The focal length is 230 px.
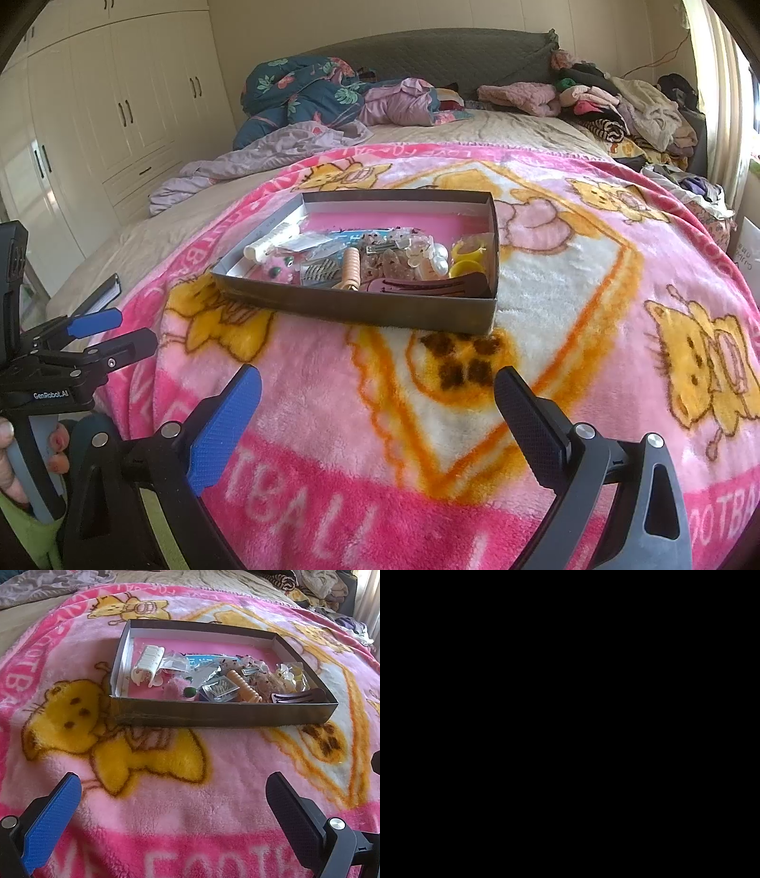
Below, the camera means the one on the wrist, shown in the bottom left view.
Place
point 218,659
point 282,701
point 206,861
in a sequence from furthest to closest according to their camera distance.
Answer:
point 218,659 > point 282,701 > point 206,861

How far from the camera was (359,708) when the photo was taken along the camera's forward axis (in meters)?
0.344

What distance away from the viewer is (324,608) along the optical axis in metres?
1.416

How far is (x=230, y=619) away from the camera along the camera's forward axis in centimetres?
52.1

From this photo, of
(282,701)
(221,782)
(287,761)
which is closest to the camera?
(221,782)

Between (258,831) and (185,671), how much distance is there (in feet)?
0.677

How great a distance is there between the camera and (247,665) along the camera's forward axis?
1.046 ft

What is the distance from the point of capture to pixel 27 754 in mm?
191

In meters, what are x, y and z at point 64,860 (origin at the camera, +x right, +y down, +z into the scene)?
(-0.101, 0.116, 0.144)

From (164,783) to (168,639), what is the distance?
283 millimetres

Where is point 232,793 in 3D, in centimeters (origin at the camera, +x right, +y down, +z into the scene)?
(4.3, 6.9, 21.5)

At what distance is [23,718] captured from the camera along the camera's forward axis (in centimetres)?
20.8

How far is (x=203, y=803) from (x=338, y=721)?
26.4cm

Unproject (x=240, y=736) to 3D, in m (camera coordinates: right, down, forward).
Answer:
(0.060, 0.015, 0.263)

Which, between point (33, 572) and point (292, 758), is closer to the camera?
point (292, 758)

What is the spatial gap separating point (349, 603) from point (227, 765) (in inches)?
80.89

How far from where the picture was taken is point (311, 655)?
0.466 metres

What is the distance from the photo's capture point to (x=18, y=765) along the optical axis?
0.617ft

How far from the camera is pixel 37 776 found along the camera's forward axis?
181 mm

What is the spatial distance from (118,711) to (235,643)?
29.8 centimetres

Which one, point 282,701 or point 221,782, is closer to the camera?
point 221,782

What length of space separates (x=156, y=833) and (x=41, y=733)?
0.498ft

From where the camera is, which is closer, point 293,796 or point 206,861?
point 293,796
